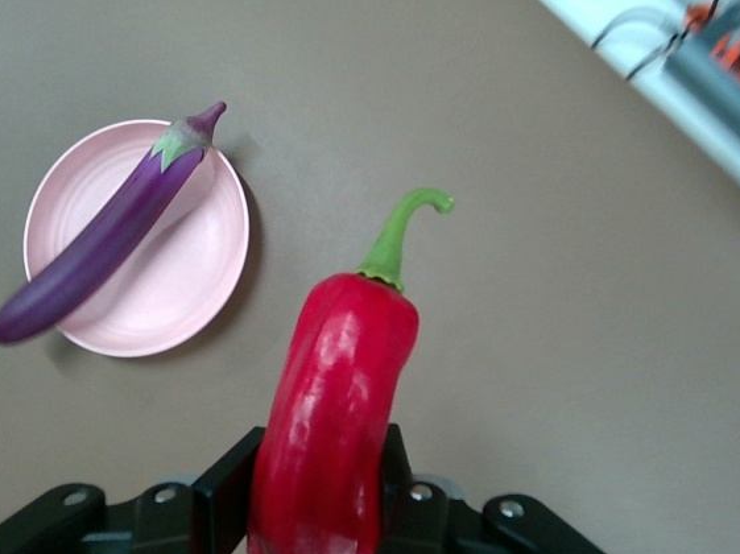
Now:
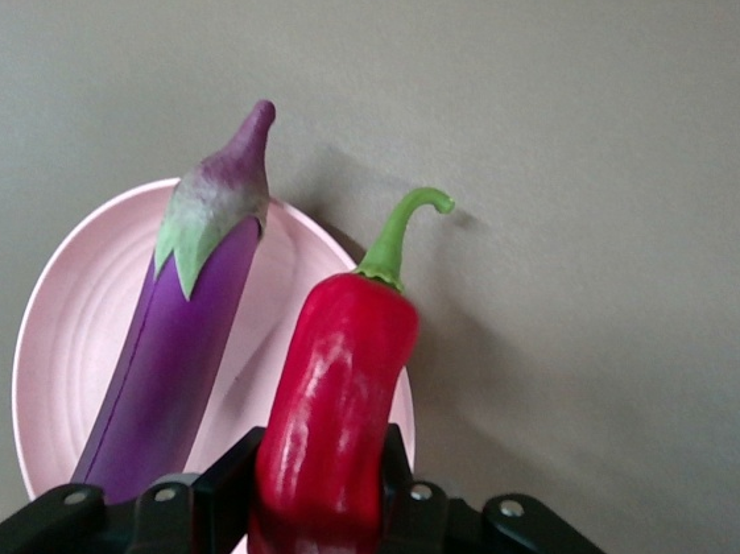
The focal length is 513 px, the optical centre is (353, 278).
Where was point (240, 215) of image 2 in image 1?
[197, 145]
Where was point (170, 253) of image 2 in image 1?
[160, 151]
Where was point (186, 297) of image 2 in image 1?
[161, 172]
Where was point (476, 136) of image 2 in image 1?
[313, 151]
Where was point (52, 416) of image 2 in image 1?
[46, 224]
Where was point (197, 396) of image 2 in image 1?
[148, 221]
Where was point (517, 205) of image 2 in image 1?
[321, 185]
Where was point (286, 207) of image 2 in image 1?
[218, 153]
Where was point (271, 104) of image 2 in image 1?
[225, 104]
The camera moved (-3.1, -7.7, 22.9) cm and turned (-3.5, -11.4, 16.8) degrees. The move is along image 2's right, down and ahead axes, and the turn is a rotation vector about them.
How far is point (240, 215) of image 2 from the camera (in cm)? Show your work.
In image 1: (197, 145)
Lens distortion: small
Corrected for the turn = (197, 145) rotated by (3.5, 11.4, -16.8) degrees = (266, 153)
Parallax in y = 153 − 215 = -62 px
Pixels from centre = 153 − 278 = -125 px
Depth = (focal length × move down − pixels from centre × move ahead) / parallax = (513 × (-7.7) − (-125) × 22.9) / (-62) = (-3950.1 − (-2862.5)) / (-62) = -1087.6 / (-62) = 17.5 cm
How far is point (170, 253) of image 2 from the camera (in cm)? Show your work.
In image 1: (160, 151)
Lens distortion: small
Corrected for the turn = (160, 151) rotated by (3.5, 11.4, -16.8) degrees = (236, 170)
Parallax in y = 170 − 253 = -83 px
Pixels from centre = 170 − 278 = -108 px
Depth = (focal length × move down − pixels from centre × move ahead) / parallax = (513 × (-7.7) − (-108) × 22.9) / (-83) = (-3950.1 − (-2473.2)) / (-83) = -1476.9 / (-83) = 17.8 cm
